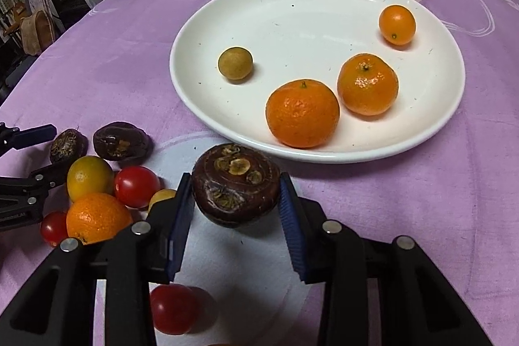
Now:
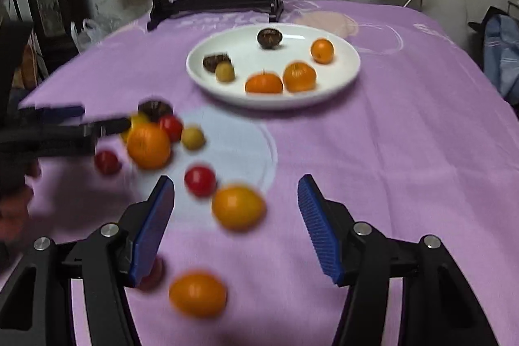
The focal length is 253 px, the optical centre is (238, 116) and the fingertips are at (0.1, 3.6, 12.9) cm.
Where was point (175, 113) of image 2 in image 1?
[150, 146]
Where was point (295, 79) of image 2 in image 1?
[363, 91]
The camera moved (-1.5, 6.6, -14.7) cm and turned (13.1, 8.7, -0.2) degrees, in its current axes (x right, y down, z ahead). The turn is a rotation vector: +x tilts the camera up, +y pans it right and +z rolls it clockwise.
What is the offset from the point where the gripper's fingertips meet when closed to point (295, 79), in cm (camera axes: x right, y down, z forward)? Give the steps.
Same point in image 1: (363, 91)
Lens distortion: large, but it mostly cancels out here
Corrected for the turn = (363, 91) rotated by (-13.1, -8.7, 0.2) degrees = (318, 149)
Parallax in y = 149 - 79 = 70 px
Pixels from centre = 149 - 116 = 33 px
Depth = (focal length * move down - pixels from centre * move ahead) / parallax = (253 * 6.6 - 33 * (-14.7)) / 70 = (1669.8 - (-485.1)) / 70 = 2154.9 / 70 = 30.8 cm
Right of the camera: about 7.1 cm
Down from the camera: about -4.6 cm
From the fingertips = (right, down, depth) - fingertips = (7.1, -4.6, 30.8) - (0.1, 3.6, 12.9) = (7.0, -8.2, 17.9) cm
If I closed now, would that point be between the fingertips? no
